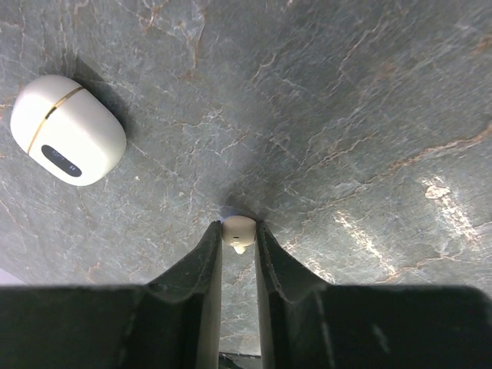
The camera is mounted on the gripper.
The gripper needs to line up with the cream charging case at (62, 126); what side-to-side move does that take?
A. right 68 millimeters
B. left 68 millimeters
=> B.
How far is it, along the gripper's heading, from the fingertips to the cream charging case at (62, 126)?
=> 11 millimeters
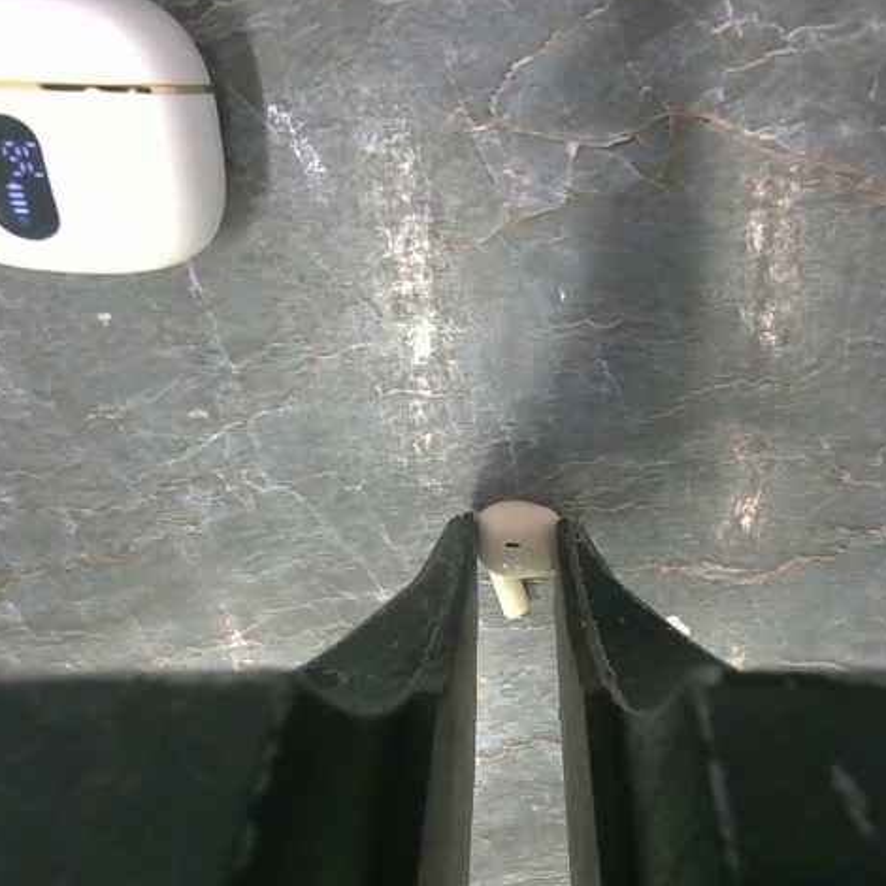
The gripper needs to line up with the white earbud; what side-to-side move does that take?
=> left 1 millimeter
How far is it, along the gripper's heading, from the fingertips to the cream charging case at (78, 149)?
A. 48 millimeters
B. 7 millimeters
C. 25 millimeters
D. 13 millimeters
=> C.
